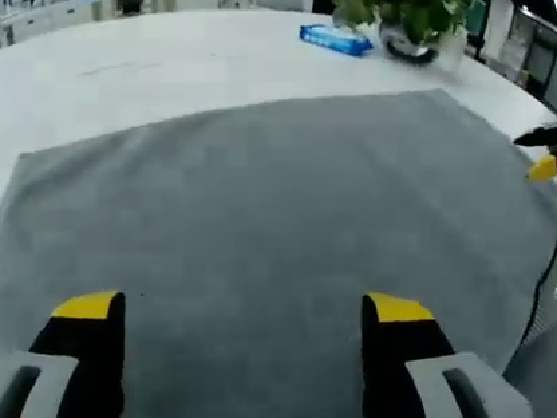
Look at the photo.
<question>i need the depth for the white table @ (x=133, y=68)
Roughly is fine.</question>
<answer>14 inches</answer>
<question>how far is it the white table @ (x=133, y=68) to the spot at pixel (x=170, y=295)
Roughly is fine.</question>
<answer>15 inches</answer>
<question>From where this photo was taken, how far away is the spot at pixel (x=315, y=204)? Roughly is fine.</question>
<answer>8 inches</answer>
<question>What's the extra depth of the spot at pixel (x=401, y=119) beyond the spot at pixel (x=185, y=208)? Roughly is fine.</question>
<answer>6 inches</answer>
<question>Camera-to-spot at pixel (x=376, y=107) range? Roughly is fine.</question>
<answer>14 inches</answer>
